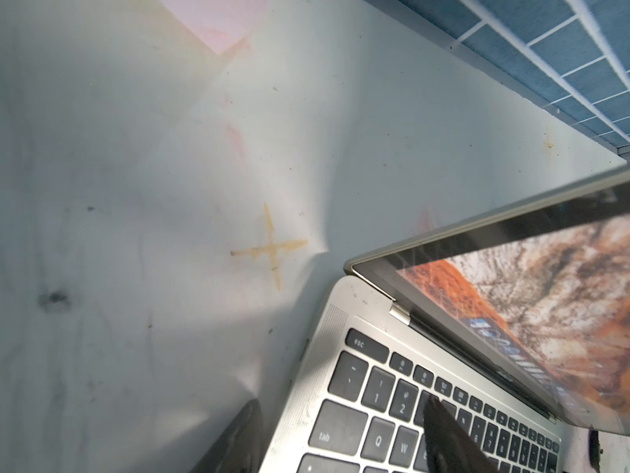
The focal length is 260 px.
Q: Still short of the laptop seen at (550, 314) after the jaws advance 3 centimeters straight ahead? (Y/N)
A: N
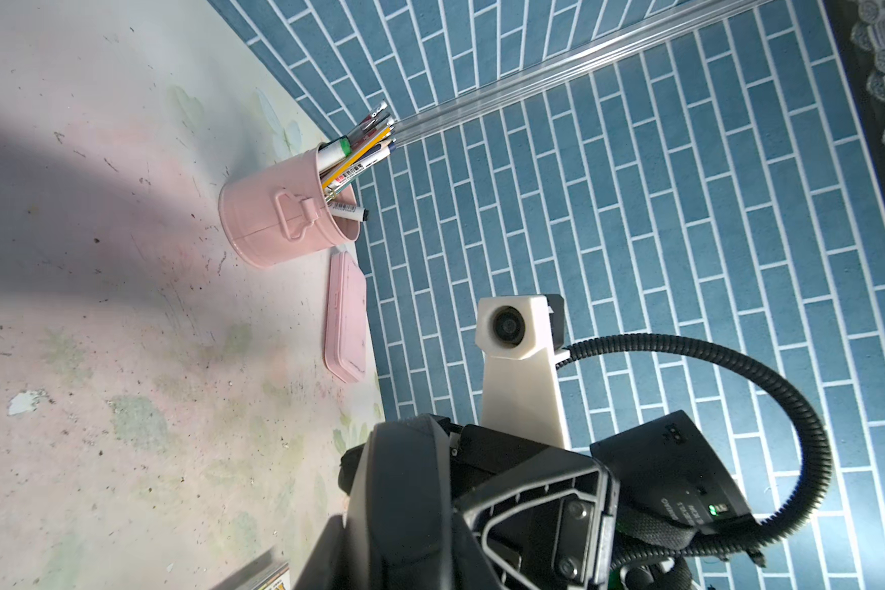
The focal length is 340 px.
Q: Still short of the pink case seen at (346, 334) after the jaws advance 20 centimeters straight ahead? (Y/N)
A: Y
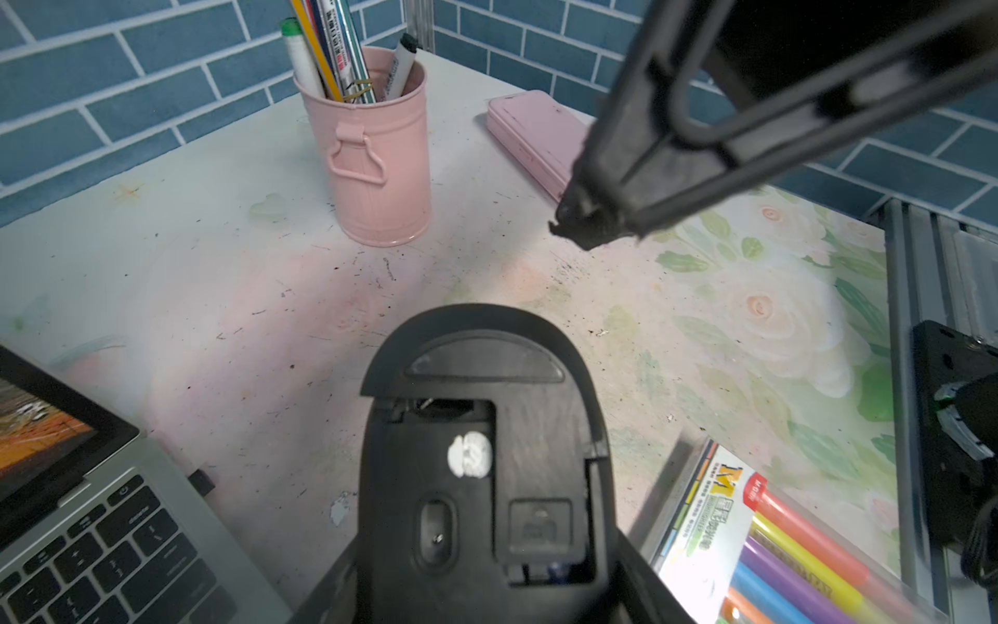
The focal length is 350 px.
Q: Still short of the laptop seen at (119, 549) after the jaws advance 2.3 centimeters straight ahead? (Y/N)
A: Y
